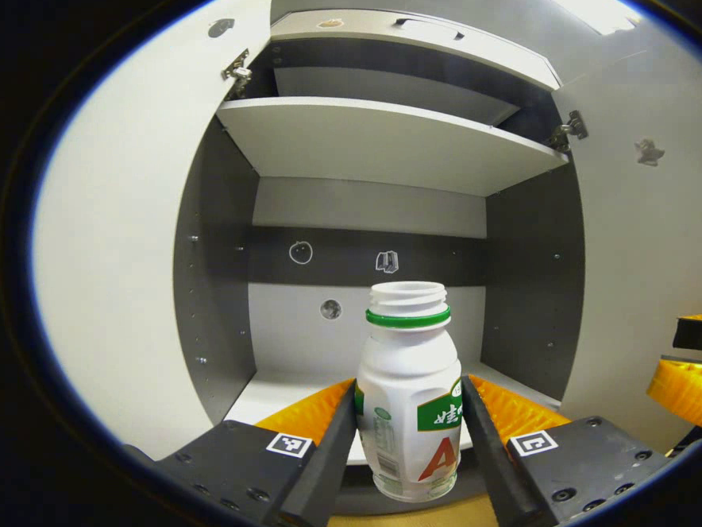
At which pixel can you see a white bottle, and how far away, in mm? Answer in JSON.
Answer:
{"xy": [409, 390], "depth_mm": 95}

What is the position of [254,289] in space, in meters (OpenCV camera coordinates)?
(-0.192, 0.057, 0.476)

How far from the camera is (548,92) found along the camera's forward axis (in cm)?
24.6

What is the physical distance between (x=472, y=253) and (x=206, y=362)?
534mm

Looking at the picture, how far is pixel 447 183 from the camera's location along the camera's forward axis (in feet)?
1.502

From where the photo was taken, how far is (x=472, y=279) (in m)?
0.498

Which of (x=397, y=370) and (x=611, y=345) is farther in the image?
(x=611, y=345)

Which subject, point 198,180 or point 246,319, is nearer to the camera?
point 198,180

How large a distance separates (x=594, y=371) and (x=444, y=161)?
0.433m

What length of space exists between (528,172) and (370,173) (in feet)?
0.954

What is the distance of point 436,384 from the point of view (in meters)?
0.095

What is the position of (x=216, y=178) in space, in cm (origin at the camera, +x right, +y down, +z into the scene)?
(-18.7, -12.2, 28.9)

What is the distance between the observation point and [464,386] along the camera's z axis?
0.380ft

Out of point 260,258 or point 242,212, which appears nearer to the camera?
point 242,212

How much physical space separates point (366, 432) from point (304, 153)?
41.5cm

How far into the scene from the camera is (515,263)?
404mm

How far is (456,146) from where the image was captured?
1.005ft

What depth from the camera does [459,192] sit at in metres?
0.504
